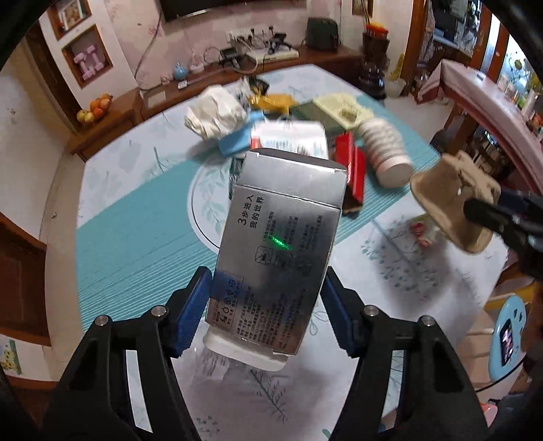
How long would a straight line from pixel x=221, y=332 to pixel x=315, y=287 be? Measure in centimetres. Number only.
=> 6.2
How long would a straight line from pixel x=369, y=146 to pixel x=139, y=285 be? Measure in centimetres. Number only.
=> 34.6
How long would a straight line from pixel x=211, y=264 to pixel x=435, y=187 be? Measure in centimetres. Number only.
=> 23.7
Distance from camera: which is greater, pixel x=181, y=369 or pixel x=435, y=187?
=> pixel x=181, y=369
